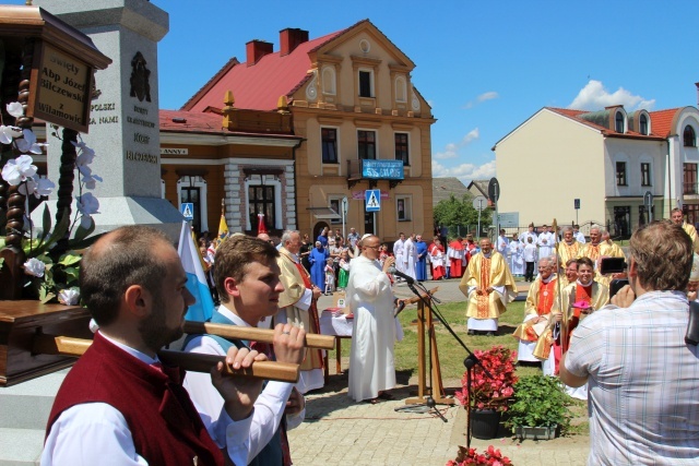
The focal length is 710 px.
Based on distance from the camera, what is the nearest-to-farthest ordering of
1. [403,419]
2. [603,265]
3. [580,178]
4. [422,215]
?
[603,265], [403,419], [422,215], [580,178]

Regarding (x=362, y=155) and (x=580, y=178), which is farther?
(x=580, y=178)

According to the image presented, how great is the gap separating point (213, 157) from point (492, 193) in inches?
729

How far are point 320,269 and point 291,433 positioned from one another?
13.5 meters

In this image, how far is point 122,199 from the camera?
16.8 feet

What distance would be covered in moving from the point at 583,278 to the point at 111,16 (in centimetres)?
615

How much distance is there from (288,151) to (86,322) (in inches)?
1177

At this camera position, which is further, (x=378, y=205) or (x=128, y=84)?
(x=378, y=205)

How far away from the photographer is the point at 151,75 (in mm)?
5594

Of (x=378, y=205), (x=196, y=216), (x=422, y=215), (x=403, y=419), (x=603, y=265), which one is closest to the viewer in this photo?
(x=603, y=265)

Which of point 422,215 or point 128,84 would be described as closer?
point 128,84

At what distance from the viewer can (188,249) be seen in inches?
162

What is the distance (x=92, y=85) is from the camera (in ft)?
11.3

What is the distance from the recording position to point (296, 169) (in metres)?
32.4

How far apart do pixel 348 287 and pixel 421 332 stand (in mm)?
1062

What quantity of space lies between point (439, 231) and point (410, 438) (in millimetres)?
28652

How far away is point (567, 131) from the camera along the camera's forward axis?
4803 cm

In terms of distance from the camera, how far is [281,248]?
28.7ft

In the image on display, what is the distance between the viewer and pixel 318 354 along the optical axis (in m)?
8.83

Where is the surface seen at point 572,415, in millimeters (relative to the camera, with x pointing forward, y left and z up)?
(6773, -2145, -1752)

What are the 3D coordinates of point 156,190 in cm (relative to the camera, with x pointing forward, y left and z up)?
(567, 155, 34)

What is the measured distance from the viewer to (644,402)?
2674 millimetres

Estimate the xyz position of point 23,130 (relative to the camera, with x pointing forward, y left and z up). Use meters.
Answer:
(2.87, 1.33, 0.42)
